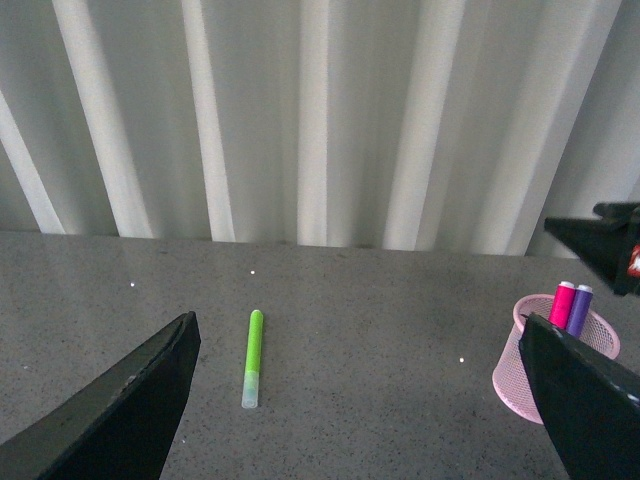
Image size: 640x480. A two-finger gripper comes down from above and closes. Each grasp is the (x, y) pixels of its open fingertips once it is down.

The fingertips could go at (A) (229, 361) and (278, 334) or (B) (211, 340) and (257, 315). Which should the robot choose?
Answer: A

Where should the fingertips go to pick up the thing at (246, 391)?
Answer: [[239, 356], [270, 355]]

